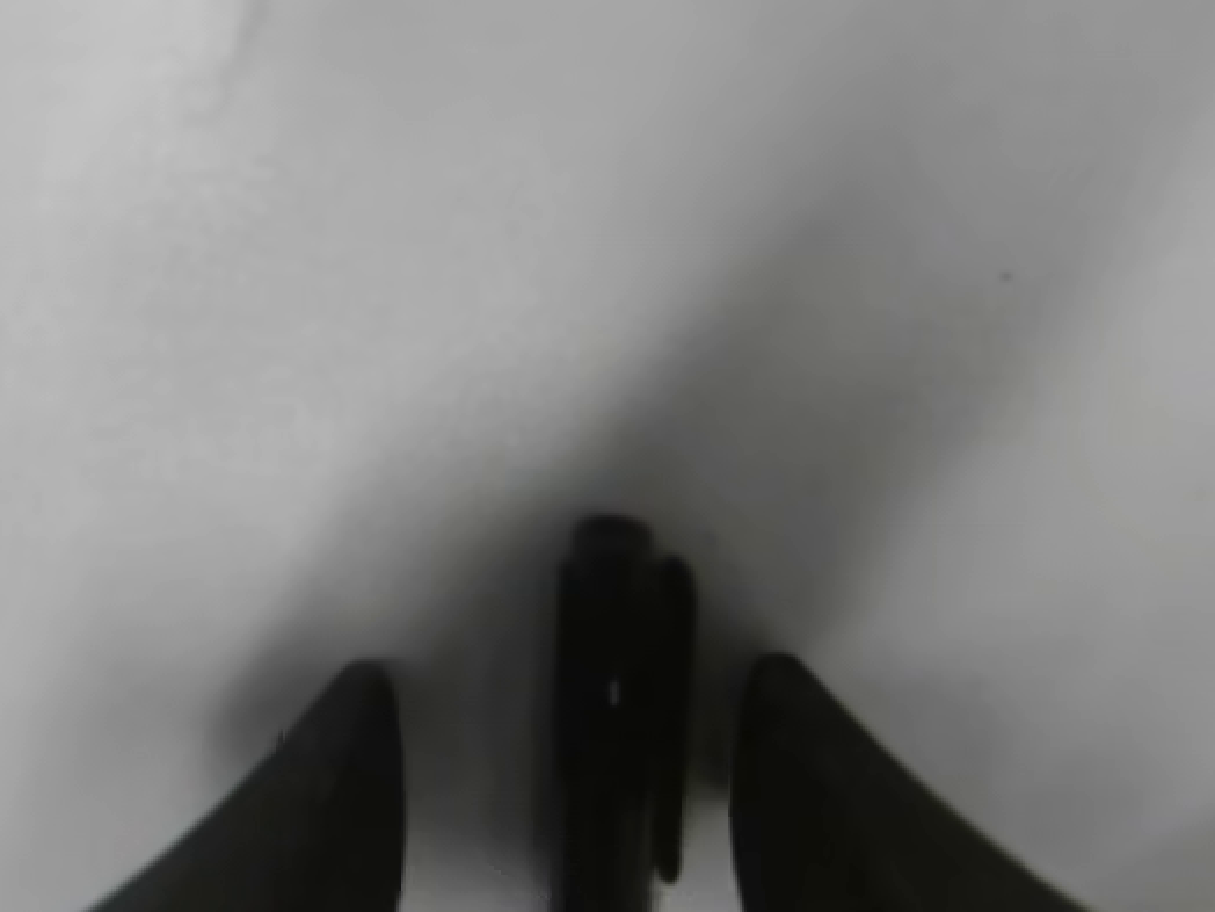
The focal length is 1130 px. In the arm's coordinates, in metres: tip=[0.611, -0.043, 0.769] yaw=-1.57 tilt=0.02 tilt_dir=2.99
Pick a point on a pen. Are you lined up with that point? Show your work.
Pen: at (608, 787)
Where the gripper would land: (573, 753)
Gap right in the image ≈ 0.003 m
Gap up in the image ≈ 0.001 m
Image right, in the arm's axes = (cos(yaw), sin(yaw)) = (cos(-1.57), sin(-1.57)) = (0.001, -1.000)
Image up, in the arm's axes = (-sin(yaw), cos(yaw)) = (1.000, 0.001)
Move = gap right · image right + gap up · image up = 0.003 · (0.001, -1.000) + 0.001 · (1.000, 0.001) = (0.001, -0.003) m
New position = tip + move = (0.611, -0.043) + (0.001, -0.003) = (0.612, -0.046) m
Distance to move = √(0.001² + (-0.003)²) = 0.003 m
Lined up (within 0.02 m)? 0.003 < 0.02, so yes
